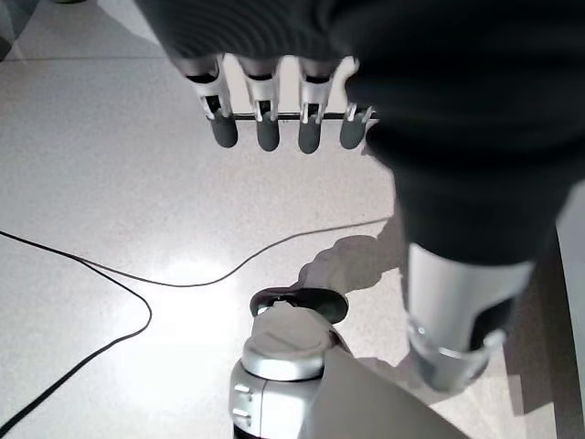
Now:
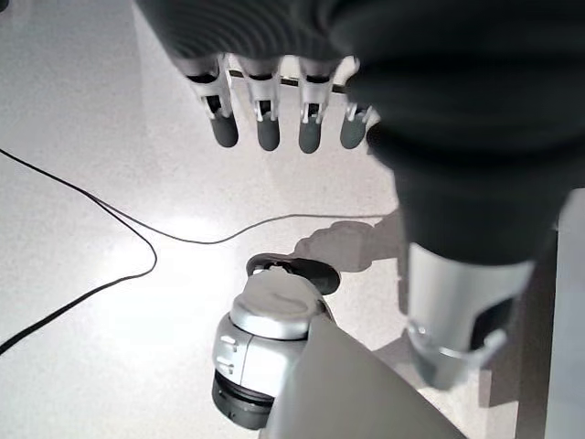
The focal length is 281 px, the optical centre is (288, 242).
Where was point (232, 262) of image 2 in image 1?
[234, 301]
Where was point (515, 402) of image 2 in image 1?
[550, 404]
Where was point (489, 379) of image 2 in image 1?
[518, 384]
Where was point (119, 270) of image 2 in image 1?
[118, 330]
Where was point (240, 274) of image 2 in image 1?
[245, 315]
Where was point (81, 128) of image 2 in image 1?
[68, 193]
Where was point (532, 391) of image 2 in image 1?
[565, 390]
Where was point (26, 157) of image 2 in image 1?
[16, 231]
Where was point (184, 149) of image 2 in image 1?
[172, 198]
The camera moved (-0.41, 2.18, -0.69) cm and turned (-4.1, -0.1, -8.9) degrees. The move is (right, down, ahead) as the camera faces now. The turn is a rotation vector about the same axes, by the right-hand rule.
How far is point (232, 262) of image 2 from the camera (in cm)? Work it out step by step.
In image 1: (234, 301)
Lens distortion: small
Corrected for the turn = (234, 301) rotated by (4.1, 0.1, 8.9) degrees = (228, 271)
Shift in y = 271 − 262 = 9 px, too small to triangulate
Estimated depth ≈ 55.7 cm
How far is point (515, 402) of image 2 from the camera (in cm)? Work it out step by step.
In image 1: (550, 404)
Lens distortion: small
Corrected for the turn = (550, 404) rotated by (4.1, 0.1, 8.9) degrees = (514, 415)
Shift in y = 415 − 402 = 13 px
Pixels from centre = 415 − 242 = 173 px
Depth = (focal length × move down − pixels from centre × move ahead) / shift = (281 × 2.18 − 173 × (-0.69)) / 13 = (612.58 − (-119.37)) / 13 = 731.95 / 13 = 56.3 cm
